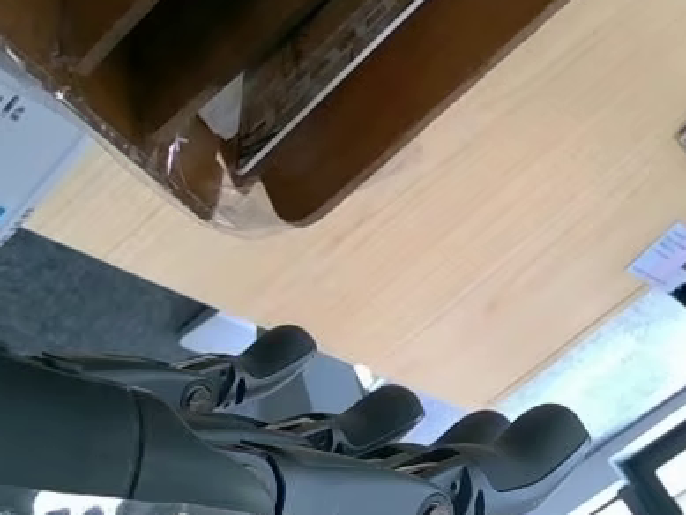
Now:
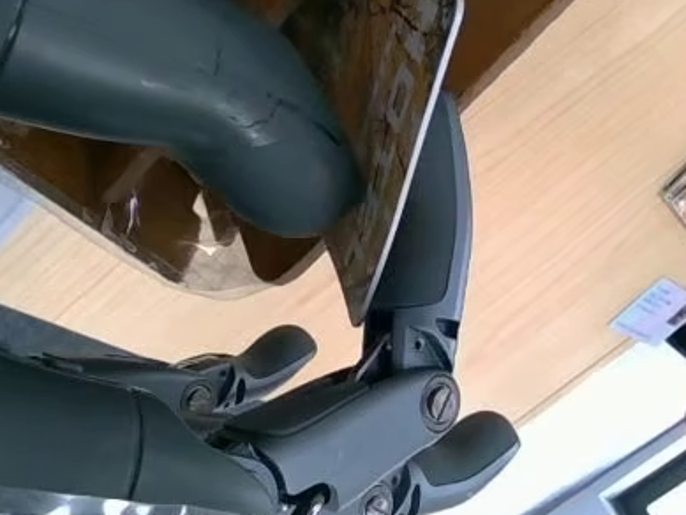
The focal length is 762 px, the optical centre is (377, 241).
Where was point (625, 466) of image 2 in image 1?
[634, 430]
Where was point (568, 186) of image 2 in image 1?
[588, 127]
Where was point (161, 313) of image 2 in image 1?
[200, 254]
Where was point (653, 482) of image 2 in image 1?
[662, 445]
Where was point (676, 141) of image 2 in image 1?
out of view
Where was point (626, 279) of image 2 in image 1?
[643, 223]
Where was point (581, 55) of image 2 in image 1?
out of view
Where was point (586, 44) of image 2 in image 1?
out of view
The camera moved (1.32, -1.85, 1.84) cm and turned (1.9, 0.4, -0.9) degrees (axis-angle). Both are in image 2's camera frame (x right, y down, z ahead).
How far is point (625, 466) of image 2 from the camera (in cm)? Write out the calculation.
In image 1: (634, 430)
Lens distortion: small
With the camera's turn undone = (634, 430) rotated by (-1.9, -0.4, 0.9) degrees = (627, 461)
Disparity in y = 461 - 466 = -5 px, too small to triangulate
Depth ≈ 309.3 cm
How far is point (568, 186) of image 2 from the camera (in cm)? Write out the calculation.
In image 1: (588, 127)
Lens distortion: small
With the camera's turn undone = (588, 127) rotated by (-1.9, -0.4, 0.9) degrees = (583, 156)
Disparity in y = 156 - 186 = -30 px
Pixels from centre = 156 - 241 = -85 px
Depth = (focal length · move down - pixels from centre · move ahead) / disparity = (762 · (-1.85) - (-85) · 1.84) / (-30) = (-1409.7 - (-156.4)) / (-30) = -1253.3 / (-30) = 41.8 cm
